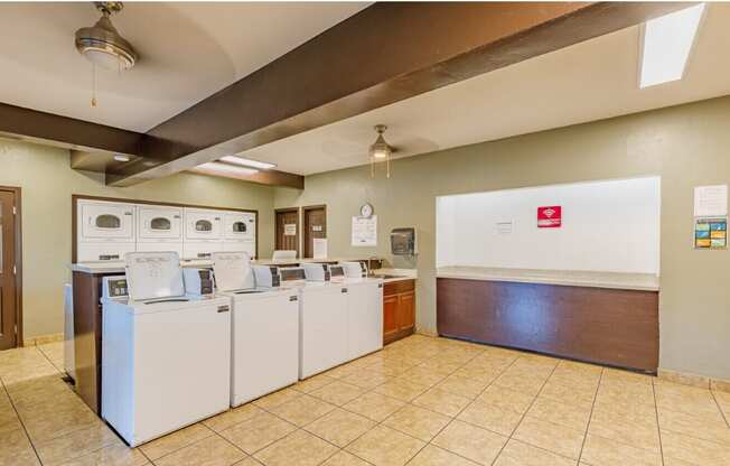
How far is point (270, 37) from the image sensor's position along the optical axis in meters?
2.13

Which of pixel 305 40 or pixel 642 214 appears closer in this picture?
pixel 305 40

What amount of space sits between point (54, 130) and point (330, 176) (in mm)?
3685

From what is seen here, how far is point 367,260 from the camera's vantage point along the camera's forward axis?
5219 millimetres

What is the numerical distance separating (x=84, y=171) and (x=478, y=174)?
215 inches

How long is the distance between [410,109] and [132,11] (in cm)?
221

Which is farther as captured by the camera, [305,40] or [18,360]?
[18,360]

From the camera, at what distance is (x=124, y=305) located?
239cm

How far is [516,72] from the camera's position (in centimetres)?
258

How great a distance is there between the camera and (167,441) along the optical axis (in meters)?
2.35

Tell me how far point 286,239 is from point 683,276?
20.1 feet

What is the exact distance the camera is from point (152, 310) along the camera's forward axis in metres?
2.33

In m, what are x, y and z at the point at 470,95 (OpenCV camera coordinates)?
(0.91, -1.18, 3.00)

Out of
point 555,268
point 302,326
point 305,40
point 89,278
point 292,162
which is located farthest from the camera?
point 292,162

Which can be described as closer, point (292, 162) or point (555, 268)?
point (555, 268)

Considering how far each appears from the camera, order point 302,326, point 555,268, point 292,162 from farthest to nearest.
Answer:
1. point 292,162
2. point 555,268
3. point 302,326

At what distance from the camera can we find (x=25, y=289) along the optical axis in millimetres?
4461

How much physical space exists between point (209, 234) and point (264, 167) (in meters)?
1.77

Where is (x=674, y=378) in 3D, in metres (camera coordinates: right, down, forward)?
(2.93, 1.37, 3.29)

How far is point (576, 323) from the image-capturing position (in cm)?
383

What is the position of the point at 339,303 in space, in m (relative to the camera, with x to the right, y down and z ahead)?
(-0.27, 0.76, 3.78)

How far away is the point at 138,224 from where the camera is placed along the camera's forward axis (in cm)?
544

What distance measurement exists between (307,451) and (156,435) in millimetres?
1060
